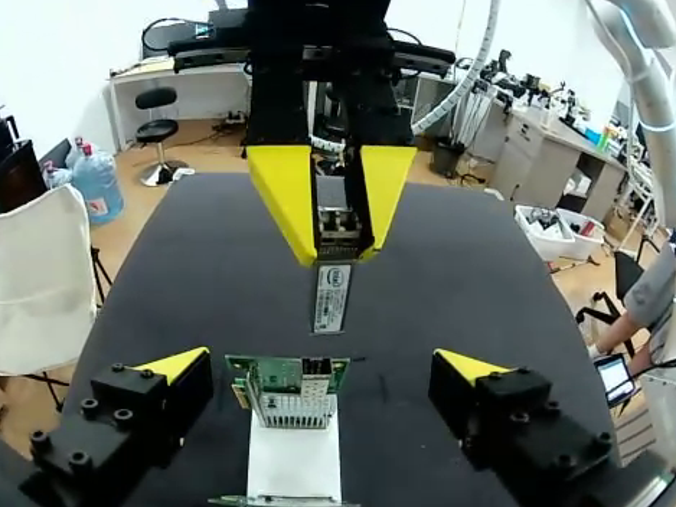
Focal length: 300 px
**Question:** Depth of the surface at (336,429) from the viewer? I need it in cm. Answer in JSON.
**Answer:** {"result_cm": 24.7}

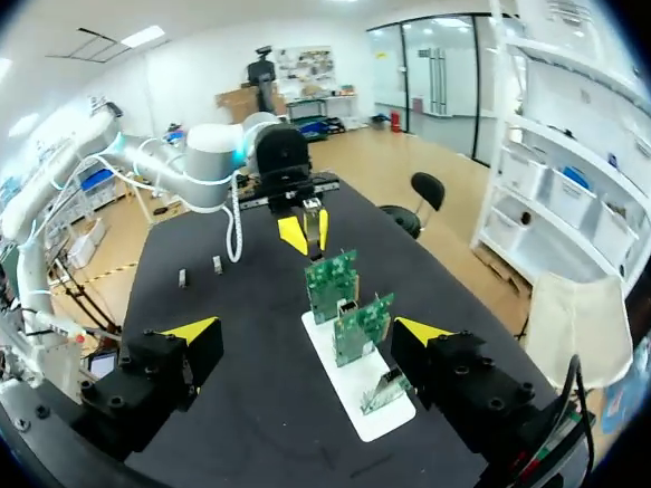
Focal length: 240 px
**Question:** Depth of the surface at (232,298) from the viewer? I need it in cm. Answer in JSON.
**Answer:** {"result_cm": 41.5}

